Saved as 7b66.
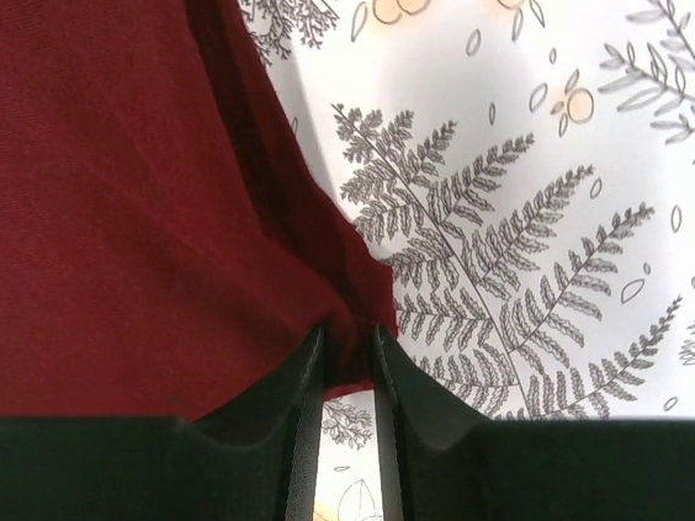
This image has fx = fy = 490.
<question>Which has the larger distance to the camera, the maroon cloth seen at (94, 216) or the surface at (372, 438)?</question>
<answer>The surface at (372, 438)</answer>
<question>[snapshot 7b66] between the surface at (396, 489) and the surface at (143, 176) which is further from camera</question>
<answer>The surface at (143, 176)</answer>
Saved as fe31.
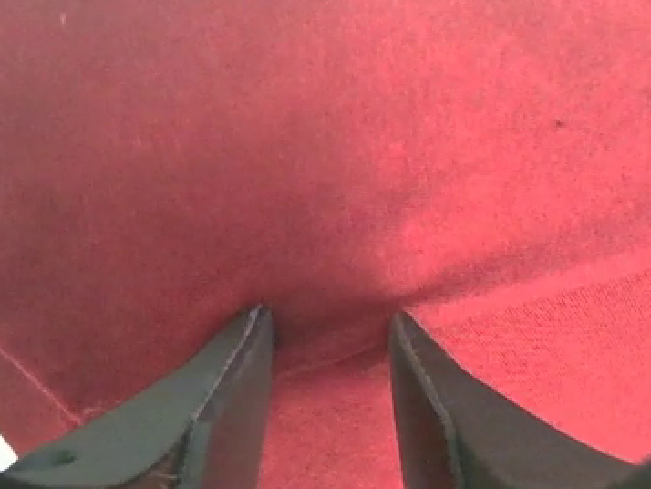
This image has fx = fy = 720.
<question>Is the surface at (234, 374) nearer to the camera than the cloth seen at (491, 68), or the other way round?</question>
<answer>The surface at (234, 374)</answer>
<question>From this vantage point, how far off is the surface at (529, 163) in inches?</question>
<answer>About 5.5 in</answer>
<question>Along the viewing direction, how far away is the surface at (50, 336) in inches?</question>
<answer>About 5.7 in</answer>
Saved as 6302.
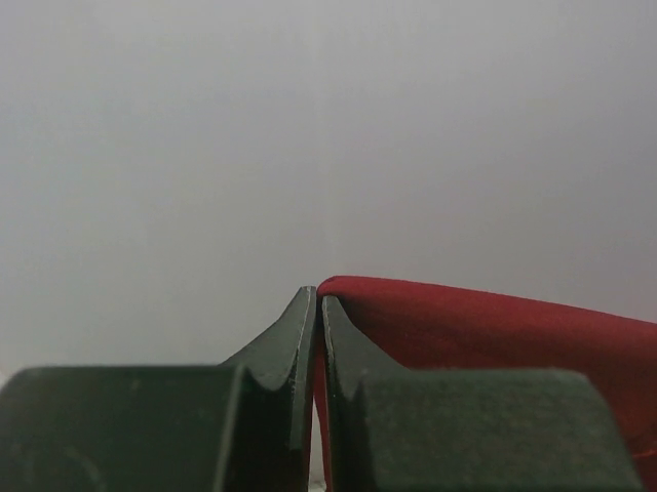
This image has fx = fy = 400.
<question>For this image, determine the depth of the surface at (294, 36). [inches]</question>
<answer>About 12.4 in</answer>
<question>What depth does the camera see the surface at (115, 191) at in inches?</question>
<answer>About 14.1 in</answer>
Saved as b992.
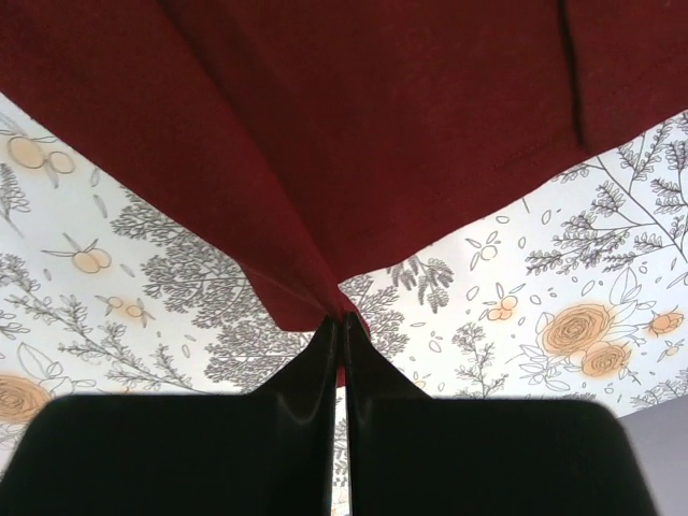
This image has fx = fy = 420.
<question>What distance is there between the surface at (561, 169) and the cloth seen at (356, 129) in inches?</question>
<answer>About 3.4 in</answer>
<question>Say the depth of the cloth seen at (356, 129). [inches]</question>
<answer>About 5.3 in</answer>
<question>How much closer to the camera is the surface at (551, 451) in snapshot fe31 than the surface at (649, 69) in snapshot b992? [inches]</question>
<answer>2.2 in</answer>
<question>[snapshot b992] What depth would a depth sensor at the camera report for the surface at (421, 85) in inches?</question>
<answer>About 5.1 in</answer>
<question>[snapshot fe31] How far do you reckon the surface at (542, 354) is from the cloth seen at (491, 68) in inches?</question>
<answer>About 2.6 in</answer>
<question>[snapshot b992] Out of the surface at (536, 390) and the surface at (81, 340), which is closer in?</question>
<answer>The surface at (81, 340)</answer>
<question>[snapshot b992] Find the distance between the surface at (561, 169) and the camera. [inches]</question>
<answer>About 6.5 in</answer>
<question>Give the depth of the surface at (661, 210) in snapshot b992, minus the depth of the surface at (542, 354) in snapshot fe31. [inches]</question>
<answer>1.4 in</answer>
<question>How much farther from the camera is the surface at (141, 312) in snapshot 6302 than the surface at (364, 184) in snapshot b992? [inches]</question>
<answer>11.0 in</answer>
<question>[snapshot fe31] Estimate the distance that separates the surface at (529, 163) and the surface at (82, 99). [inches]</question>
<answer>About 3.3 in</answer>
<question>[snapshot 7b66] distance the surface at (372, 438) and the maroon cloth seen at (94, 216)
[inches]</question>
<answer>About 4.5 in</answer>
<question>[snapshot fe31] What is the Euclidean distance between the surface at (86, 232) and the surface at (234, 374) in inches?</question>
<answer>About 1.9 in</answer>
